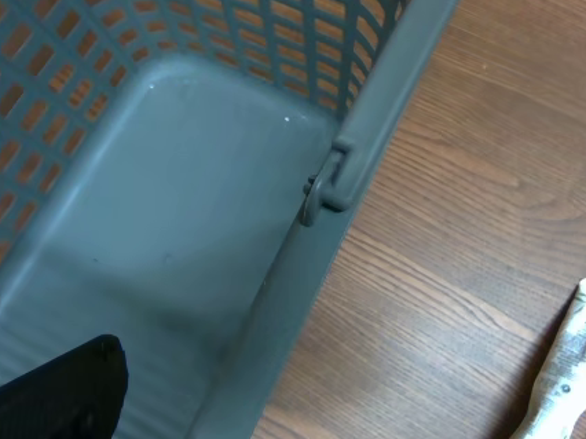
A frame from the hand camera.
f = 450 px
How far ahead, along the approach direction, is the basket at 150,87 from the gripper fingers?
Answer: Close to 36.2 cm.
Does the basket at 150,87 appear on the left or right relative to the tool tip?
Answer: Confirmed: left.
